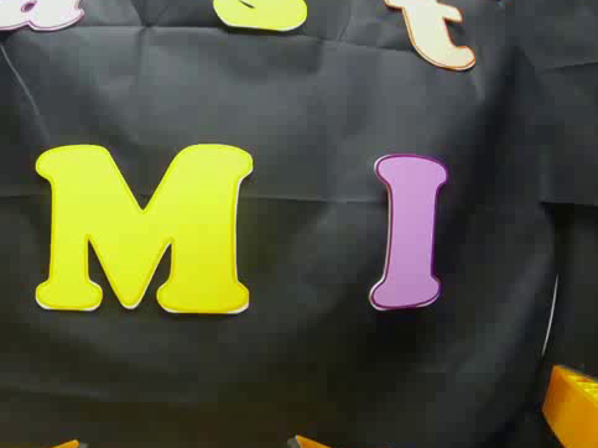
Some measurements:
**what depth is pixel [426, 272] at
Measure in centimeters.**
around 67 centimeters

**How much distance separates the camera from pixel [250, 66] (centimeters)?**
around 64 centimeters

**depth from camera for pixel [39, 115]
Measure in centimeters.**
around 52 centimeters

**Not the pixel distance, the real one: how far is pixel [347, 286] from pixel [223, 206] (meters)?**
around 0.25 meters

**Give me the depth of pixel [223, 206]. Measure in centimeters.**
around 58 centimeters

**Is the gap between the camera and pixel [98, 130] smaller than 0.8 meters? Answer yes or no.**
yes

